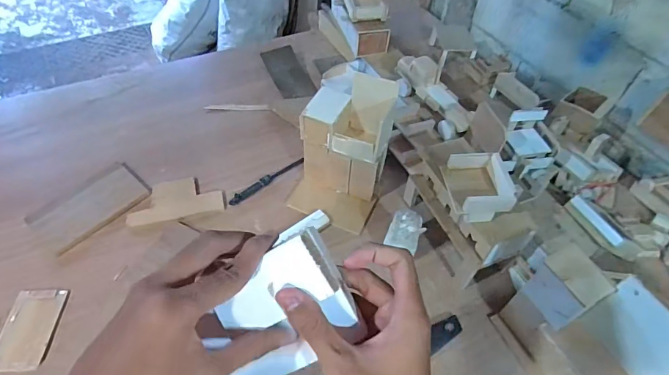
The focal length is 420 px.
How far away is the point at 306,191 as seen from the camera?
94.1cm

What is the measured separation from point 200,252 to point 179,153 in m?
0.81

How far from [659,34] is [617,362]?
83.7 centimetres

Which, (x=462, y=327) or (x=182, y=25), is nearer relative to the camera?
(x=462, y=327)

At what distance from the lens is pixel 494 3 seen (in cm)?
135.8

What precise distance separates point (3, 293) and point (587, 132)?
4.308ft

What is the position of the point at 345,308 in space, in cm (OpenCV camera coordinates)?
(0.8, 8.5, 29.0)

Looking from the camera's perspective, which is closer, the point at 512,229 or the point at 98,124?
the point at 512,229

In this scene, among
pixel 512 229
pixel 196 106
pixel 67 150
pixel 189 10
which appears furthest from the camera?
pixel 189 10

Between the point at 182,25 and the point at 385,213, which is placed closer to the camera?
the point at 385,213

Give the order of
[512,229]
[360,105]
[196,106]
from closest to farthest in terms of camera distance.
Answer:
[512,229] → [360,105] → [196,106]

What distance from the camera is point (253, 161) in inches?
39.45

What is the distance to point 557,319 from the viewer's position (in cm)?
65.0

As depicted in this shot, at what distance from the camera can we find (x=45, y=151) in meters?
0.97

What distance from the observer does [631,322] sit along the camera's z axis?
1.892 ft

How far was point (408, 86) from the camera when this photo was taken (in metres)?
1.04

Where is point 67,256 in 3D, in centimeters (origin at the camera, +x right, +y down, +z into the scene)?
(-53.4, 13.8, 82.9)

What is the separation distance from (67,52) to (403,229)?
2.50 meters

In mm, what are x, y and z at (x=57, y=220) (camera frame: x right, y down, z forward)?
(-577, 69, 864)

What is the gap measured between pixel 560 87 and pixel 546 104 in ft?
0.79

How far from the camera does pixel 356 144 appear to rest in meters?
0.83

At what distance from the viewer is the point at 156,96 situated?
115.6 cm

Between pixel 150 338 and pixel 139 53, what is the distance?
2.58m
